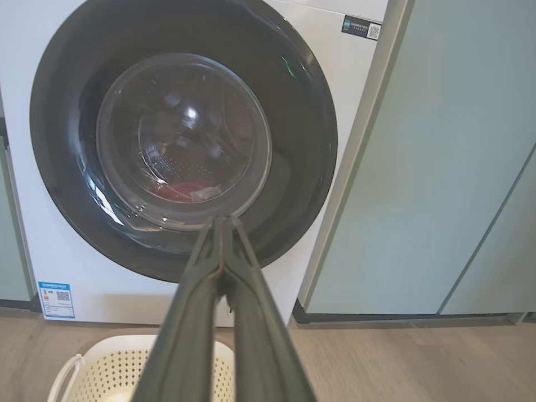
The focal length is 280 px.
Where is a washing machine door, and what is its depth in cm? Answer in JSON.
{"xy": [181, 142], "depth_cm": 52.5}
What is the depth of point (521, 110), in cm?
54.7
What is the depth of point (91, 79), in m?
0.44
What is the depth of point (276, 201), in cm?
53.2
